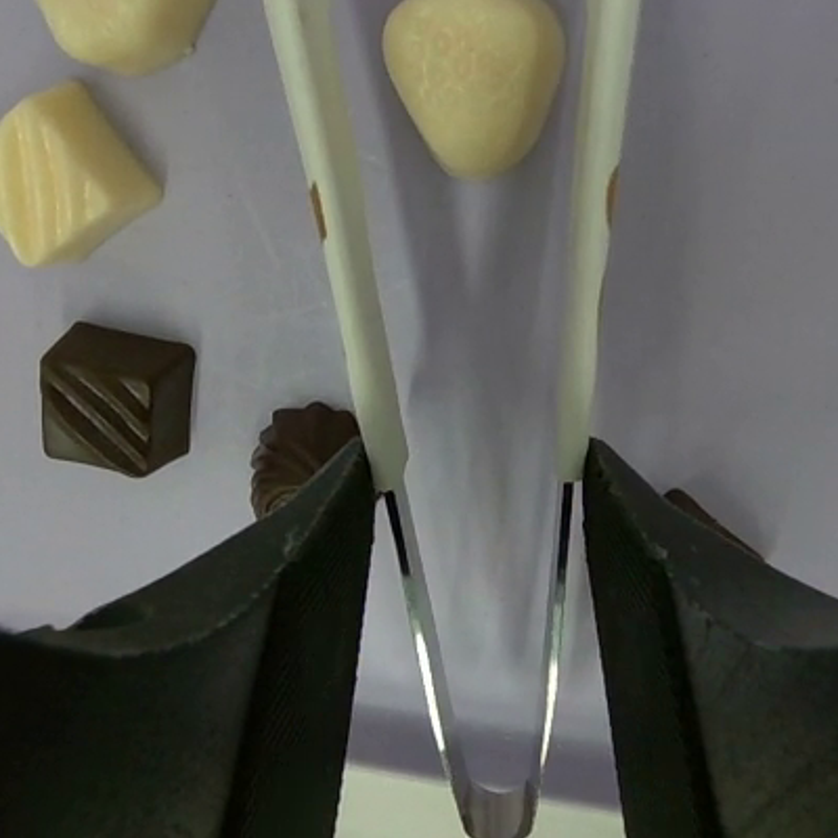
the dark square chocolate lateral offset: 7.0 cm left
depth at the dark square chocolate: 15.8 cm
